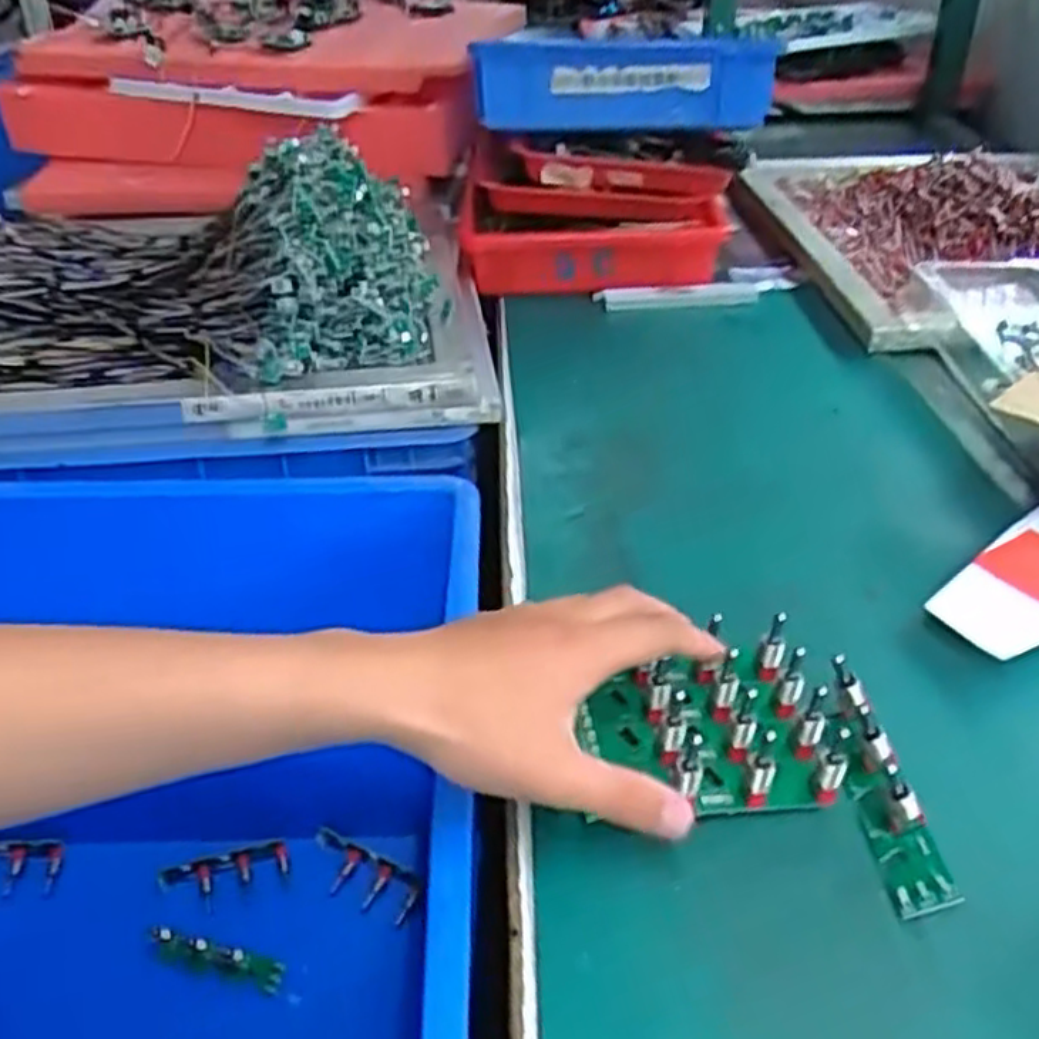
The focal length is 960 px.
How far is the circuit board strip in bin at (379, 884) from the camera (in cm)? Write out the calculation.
Edges: (318, 837), (423, 889)
Physical size ≈ 10.0 cm
Size in the image = √((423 - 318)² + (889 - 837)²) = 117 px
Depth = focal length · physical size / size in the image = 960 · 10.0 / 117 = 82.1 cm
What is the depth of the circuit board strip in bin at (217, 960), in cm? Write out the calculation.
Edges: (149, 938), (283, 978)
Physical size ≈ 10.9 cm
Size in the image = √((283 - 149)² + (978 - 938)²) = 140 px
Depth = focal length · physical size / size in the image = 960 · 10.9 / 140 = 74.7 cm
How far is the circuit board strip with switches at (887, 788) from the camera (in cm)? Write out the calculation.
Edges: (832, 658), (941, 911)
Physical size ≈ 11.7 cm
Size in the image = √((941 - 832)² + (911 - 658)²) = 275 px
Depth = focal length · physical size / size in the image = 960 · 11.7 / 275 = 40.8 cm
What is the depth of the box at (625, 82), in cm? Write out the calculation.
Edges: (473, 80), (773, 80)
Physical size ≈ 28.7 cm
Size in the image = 773 - 473 = 300 px
Depth = focal length · physical size / size in the image = 960 · 28.7 / 300 = 91.8 cm
